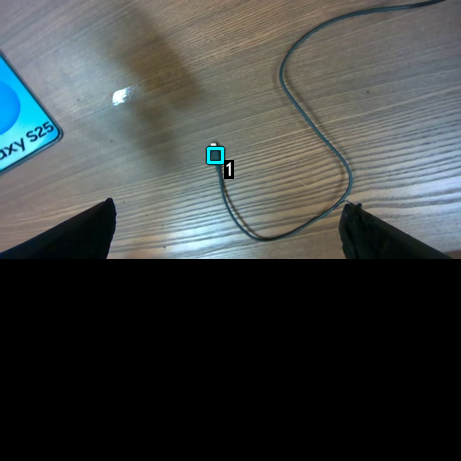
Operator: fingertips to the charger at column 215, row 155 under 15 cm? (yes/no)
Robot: no
